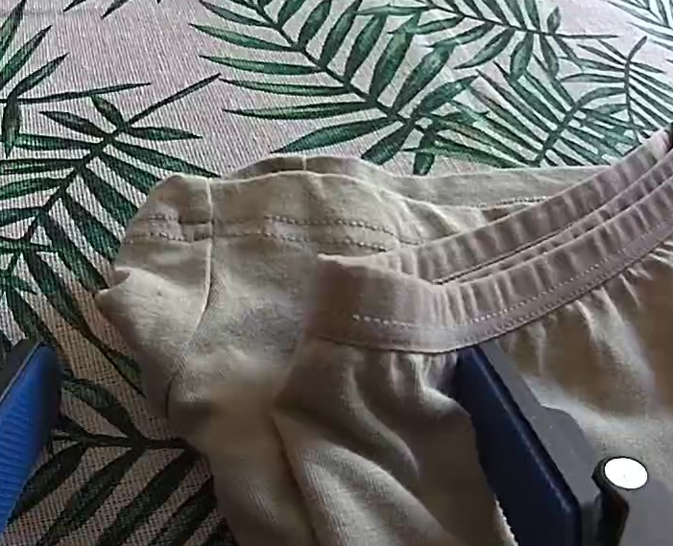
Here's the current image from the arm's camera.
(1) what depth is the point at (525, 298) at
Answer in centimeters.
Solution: about 12.1 cm
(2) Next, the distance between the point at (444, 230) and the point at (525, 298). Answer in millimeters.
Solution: about 25 mm
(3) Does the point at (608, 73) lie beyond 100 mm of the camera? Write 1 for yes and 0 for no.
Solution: 1
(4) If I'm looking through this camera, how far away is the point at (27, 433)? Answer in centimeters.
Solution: about 9.4 cm
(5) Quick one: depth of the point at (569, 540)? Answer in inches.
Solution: about 2.8 in
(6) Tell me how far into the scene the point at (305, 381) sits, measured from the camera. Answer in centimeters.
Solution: about 10.3 cm
